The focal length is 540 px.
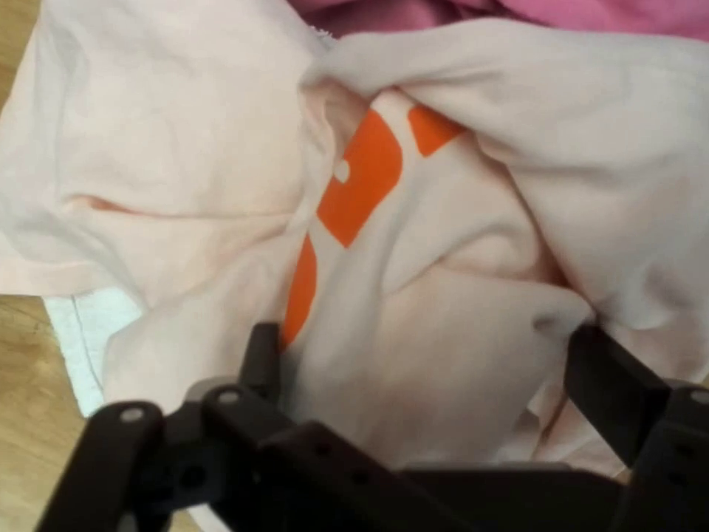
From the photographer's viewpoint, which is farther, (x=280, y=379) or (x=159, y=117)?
(x=159, y=117)

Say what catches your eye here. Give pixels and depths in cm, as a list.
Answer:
- peach shirt (195,140): 17.3 cm

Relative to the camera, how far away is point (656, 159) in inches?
5.00

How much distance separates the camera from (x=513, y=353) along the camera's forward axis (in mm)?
142

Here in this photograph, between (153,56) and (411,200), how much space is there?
0.101 m

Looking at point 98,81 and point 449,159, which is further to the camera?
point 98,81

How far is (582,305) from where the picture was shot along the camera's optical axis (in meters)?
0.144

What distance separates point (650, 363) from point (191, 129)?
153 mm

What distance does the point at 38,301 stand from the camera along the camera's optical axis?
27.3 centimetres

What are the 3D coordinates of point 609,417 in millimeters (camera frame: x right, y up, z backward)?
(64, -38, -141)

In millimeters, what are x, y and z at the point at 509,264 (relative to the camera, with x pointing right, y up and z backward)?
(41, 0, -146)

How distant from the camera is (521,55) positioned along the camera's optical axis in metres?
0.128

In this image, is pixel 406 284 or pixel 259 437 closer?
pixel 259 437

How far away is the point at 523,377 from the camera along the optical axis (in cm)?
14.5

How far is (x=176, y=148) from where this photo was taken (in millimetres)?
173

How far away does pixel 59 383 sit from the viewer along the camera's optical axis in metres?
0.279

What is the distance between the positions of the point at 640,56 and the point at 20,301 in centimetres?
28.8

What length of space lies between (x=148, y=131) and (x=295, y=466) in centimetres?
12.9
